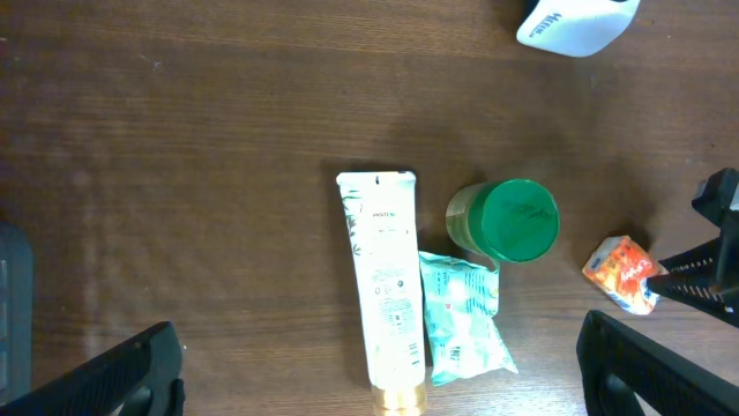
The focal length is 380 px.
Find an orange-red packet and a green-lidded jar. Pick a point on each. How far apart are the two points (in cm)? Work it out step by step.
Orange-red packet: at (619, 267), depth ≈ 36.5 cm
Green-lidded jar: at (504, 213), depth ≈ 28.9 cm
Gap across the image ≈ 15.2 cm
Depth gap = 36.5 − 28.9 = 7.6 cm
Straight-line distance = √(gap across the image² + depth gap²) = √(15.2² + 7.6²) = 17.0 cm
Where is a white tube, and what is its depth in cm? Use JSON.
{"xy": [378, 192], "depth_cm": 34.0}
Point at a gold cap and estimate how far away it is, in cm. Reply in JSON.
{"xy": [394, 398], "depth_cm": 31.6}
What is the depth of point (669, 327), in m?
0.401
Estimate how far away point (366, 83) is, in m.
0.363
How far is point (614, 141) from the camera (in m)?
0.398
